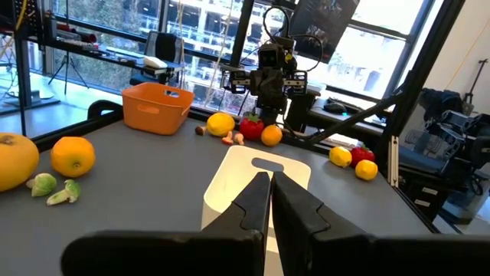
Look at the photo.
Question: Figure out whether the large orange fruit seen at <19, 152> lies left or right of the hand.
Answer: Left.

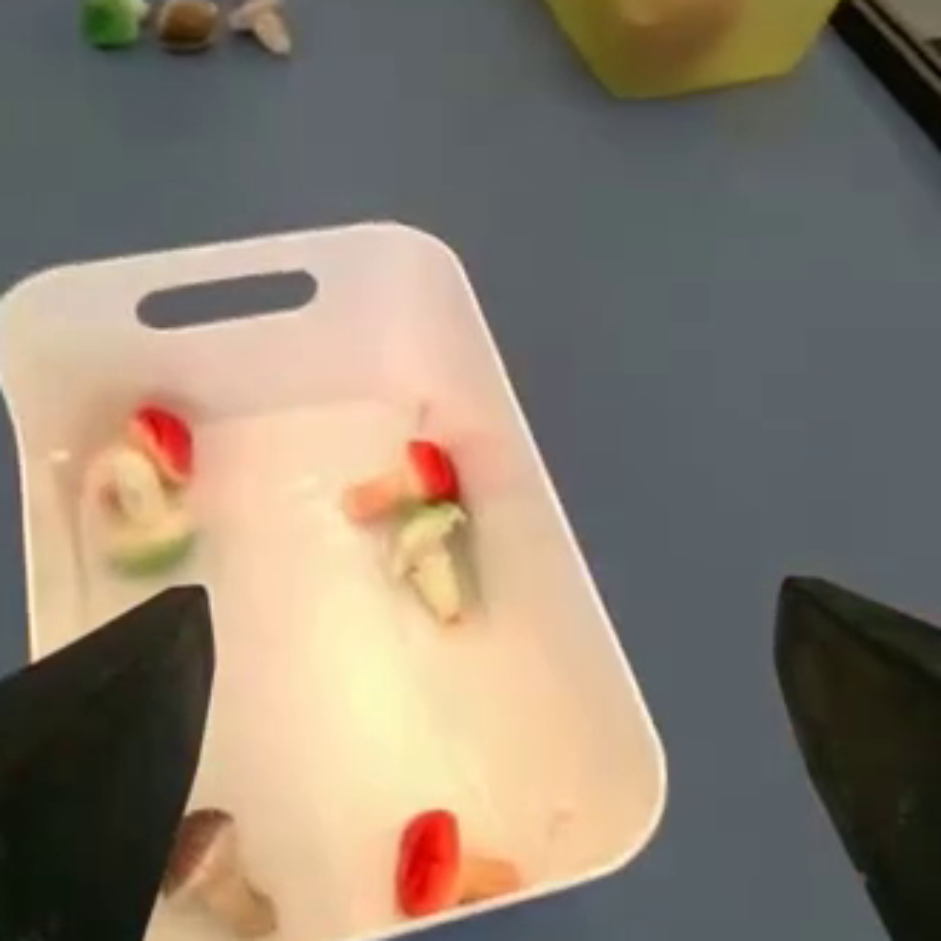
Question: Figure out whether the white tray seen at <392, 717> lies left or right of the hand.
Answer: Left.

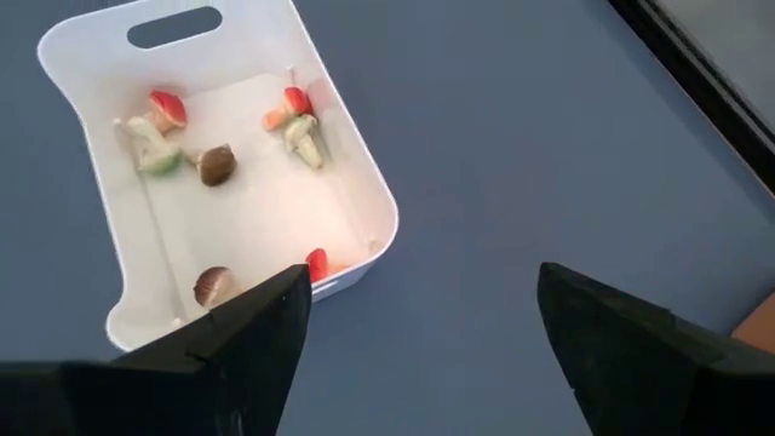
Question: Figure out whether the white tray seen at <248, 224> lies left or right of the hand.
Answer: Left.

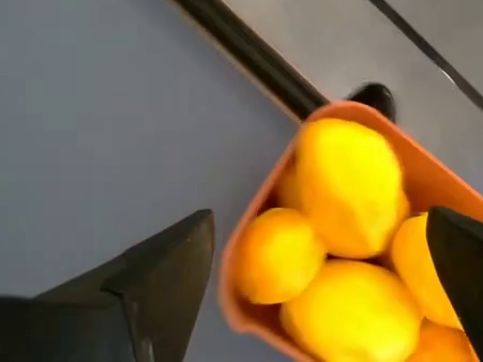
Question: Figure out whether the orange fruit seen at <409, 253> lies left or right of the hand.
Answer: Right.

